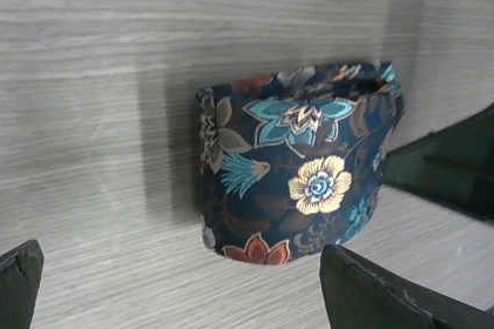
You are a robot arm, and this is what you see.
[request] How wide must the gripper open to fit around the fabric?
[reply] It's about 8.1 centimetres across.
[request] How far does the camera sit from the fabric?
[reply] That's 17.2 centimetres.
